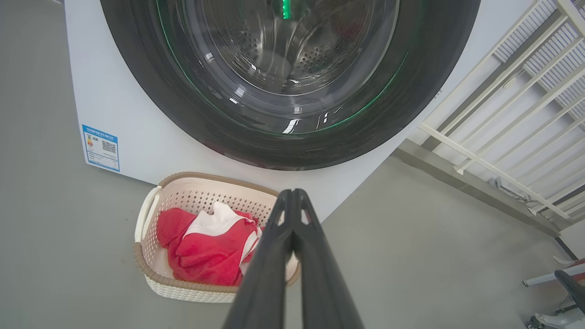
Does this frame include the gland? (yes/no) no
